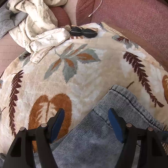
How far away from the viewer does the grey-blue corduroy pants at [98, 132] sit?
about 115 mm

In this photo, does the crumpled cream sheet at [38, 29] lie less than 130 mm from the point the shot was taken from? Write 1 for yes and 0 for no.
0

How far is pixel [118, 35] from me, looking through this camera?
about 274 mm

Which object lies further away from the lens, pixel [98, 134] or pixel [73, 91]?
pixel [73, 91]

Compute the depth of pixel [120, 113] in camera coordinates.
about 118 mm

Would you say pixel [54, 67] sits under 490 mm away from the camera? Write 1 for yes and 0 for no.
1

